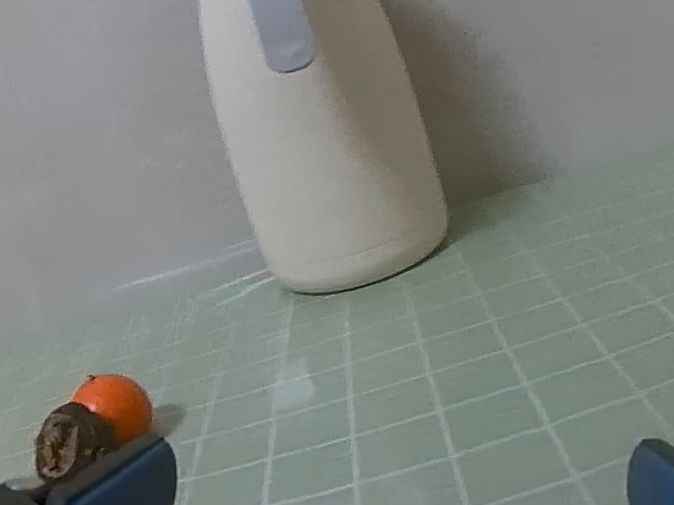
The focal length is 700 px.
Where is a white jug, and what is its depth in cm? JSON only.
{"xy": [324, 134], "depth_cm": 39.1}
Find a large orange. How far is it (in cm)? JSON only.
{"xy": [116, 397], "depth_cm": 30.0}
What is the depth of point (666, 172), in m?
0.47
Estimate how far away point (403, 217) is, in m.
0.42
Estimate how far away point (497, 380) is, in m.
0.28
